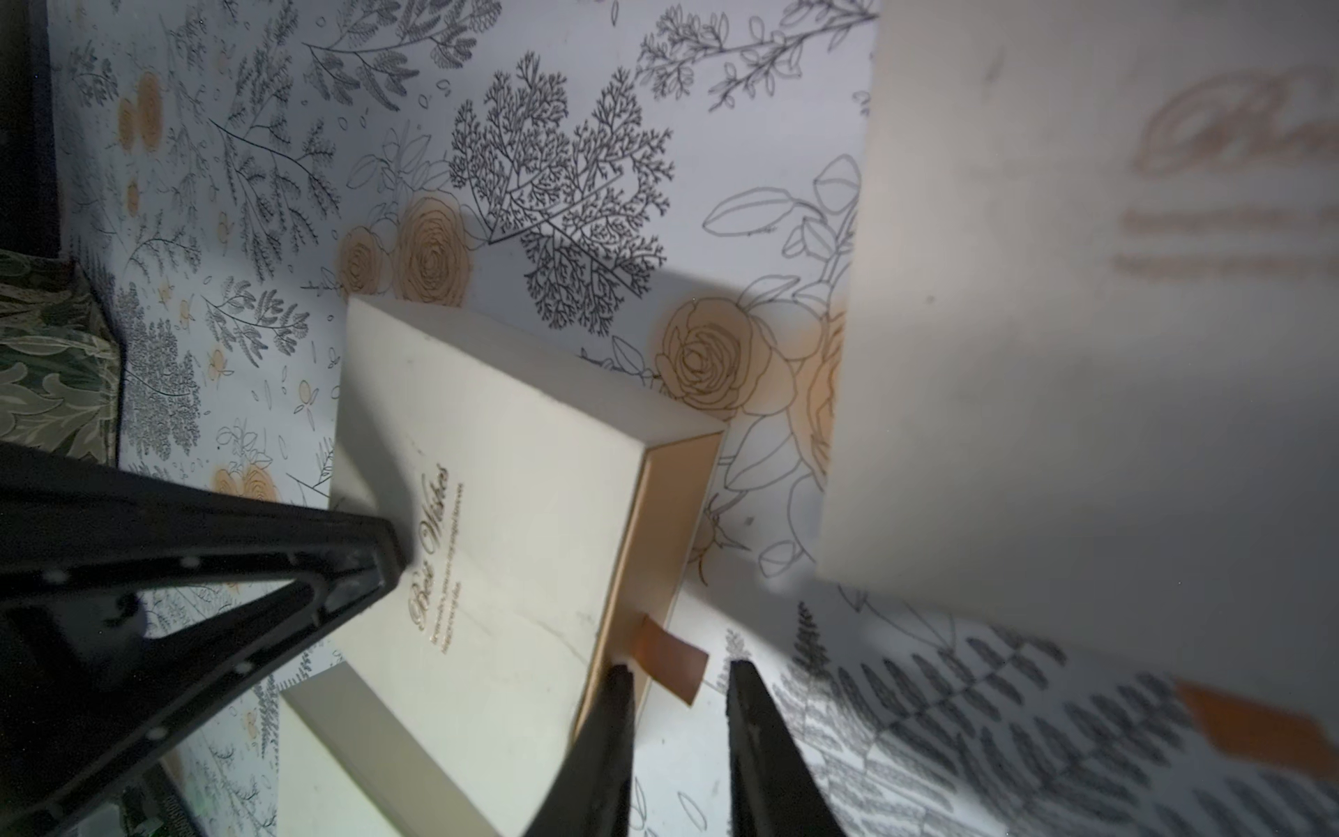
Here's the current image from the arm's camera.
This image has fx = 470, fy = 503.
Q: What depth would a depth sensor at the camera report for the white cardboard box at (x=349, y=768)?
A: 0.137 m
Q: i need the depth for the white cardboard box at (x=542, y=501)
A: 0.089 m
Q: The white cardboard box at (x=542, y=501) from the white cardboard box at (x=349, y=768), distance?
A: 0.117 m
